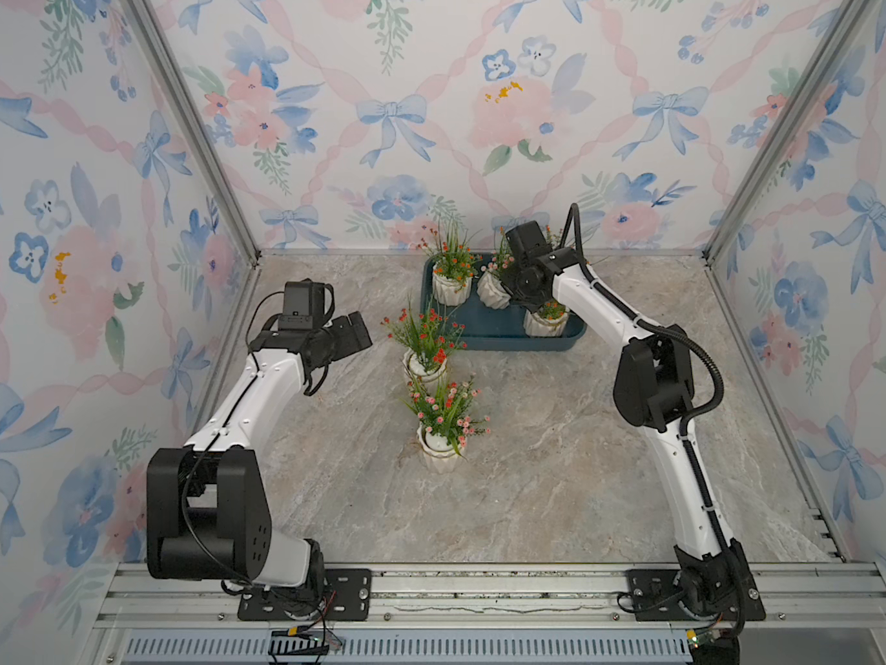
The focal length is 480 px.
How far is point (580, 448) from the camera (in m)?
0.92
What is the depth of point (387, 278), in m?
1.19
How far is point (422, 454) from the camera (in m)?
0.84
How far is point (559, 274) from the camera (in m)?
0.76
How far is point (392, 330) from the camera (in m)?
0.94
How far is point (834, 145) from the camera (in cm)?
88.3
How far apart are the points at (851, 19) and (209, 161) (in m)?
1.22
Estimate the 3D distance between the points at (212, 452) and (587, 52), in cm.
88.9
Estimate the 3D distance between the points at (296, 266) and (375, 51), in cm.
55.3
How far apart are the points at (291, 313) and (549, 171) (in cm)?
67.8
